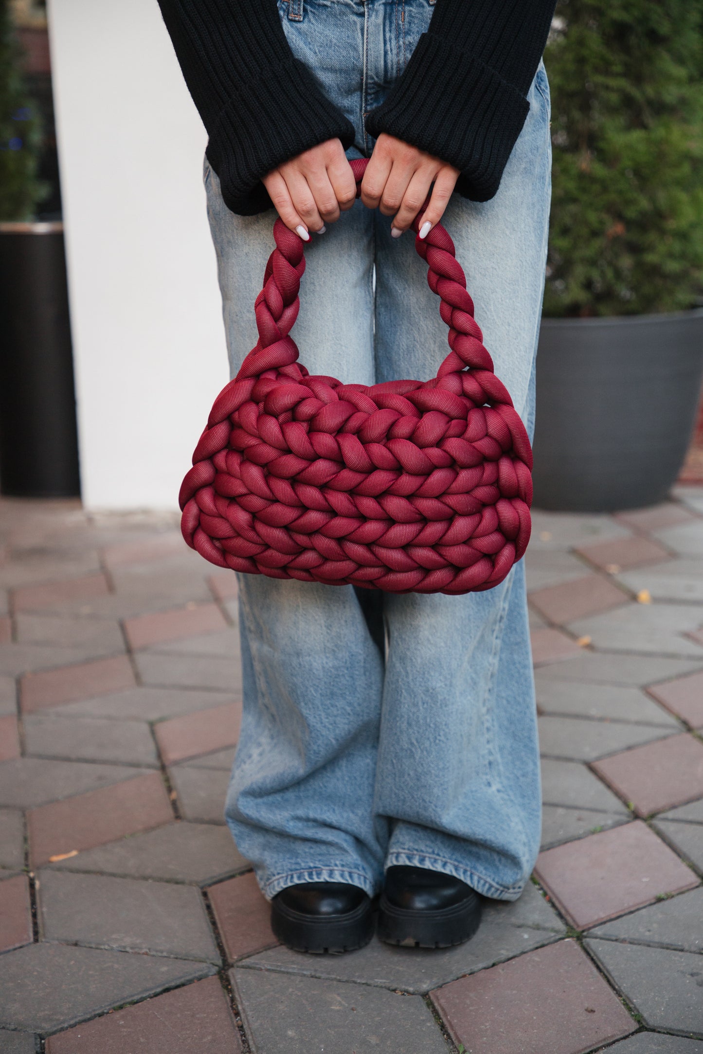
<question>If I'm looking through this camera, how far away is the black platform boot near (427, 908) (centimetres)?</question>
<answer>160.0 centimetres or so.</answer>
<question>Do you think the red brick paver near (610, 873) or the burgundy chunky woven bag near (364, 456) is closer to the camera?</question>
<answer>It looks like the burgundy chunky woven bag is nearer.</answer>
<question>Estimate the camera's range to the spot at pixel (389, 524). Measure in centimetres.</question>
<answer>Around 140.4 centimetres.</answer>
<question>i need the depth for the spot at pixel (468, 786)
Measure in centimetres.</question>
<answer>162.8 centimetres, roughly.</answer>
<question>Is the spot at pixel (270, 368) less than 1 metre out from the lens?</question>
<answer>No</answer>
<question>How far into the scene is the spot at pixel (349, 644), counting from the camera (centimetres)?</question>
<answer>That's 156.6 centimetres.</answer>
